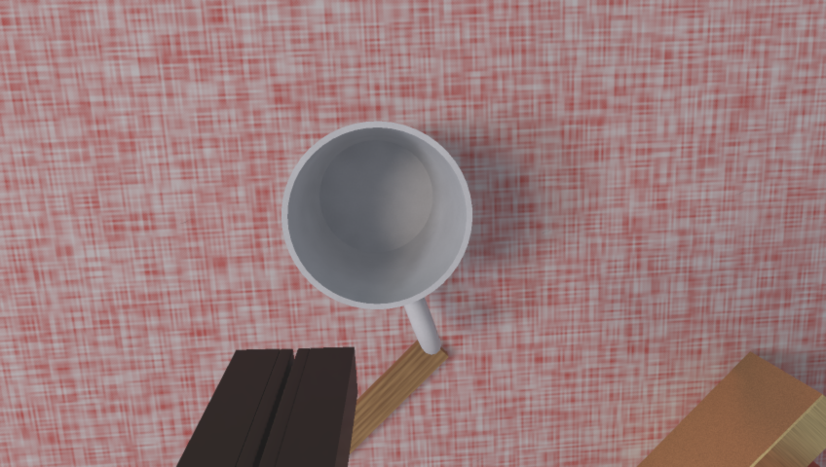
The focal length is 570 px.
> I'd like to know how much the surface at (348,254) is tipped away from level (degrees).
80°.
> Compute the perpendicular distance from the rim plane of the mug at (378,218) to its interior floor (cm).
7.7 centimetres.
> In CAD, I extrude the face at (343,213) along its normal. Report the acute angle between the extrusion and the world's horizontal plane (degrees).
90°.
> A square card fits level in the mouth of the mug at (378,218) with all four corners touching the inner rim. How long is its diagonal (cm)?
8.0 centimetres.
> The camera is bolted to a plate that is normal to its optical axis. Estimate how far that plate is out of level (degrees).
11°.
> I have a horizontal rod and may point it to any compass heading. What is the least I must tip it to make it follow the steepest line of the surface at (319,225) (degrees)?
80°.
